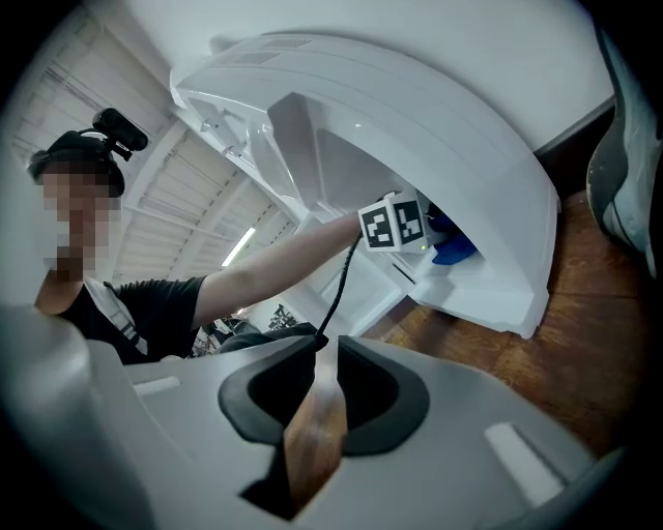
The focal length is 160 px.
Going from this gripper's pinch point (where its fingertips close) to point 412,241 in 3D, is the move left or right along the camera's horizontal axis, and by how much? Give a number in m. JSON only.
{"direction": "right", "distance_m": 0.116}

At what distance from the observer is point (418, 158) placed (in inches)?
4.74

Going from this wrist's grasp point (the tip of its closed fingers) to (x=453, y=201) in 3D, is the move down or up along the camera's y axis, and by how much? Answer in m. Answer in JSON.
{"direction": "up", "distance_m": 0.113}

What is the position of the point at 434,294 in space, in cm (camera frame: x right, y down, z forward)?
(21.4, 6.8, 29.4)

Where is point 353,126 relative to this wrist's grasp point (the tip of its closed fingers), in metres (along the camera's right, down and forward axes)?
(0.029, -0.193, 0.026)

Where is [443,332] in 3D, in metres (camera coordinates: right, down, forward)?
(0.216, 0.138, 0.254)

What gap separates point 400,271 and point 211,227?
328.9 centimetres

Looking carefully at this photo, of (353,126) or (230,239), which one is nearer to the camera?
(353,126)

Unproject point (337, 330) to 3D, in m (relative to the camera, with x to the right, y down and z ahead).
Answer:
(0.014, 0.220, 0.479)

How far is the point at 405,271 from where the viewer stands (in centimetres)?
39.9

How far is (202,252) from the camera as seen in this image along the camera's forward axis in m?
2.76

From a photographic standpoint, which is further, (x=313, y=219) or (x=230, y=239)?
(x=230, y=239)

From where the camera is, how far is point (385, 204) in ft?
0.60

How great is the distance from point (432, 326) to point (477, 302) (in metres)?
0.14

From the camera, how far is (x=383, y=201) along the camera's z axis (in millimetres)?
183

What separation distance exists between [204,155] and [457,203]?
3.02 meters

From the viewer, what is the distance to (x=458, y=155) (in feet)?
0.38

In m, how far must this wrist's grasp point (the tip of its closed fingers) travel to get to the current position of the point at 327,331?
0.41

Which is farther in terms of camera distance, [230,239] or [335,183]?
[230,239]

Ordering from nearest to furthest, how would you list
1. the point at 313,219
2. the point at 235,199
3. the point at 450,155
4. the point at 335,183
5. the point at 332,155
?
1. the point at 450,155
2. the point at 332,155
3. the point at 335,183
4. the point at 313,219
5. the point at 235,199

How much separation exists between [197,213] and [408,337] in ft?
11.27

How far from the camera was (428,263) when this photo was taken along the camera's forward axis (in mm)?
367

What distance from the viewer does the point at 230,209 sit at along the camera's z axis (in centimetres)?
278.5

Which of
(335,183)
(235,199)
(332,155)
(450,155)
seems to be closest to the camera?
(450,155)

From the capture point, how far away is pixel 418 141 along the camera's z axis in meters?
0.12

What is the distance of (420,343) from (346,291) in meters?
0.24

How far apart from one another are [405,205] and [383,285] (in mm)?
283
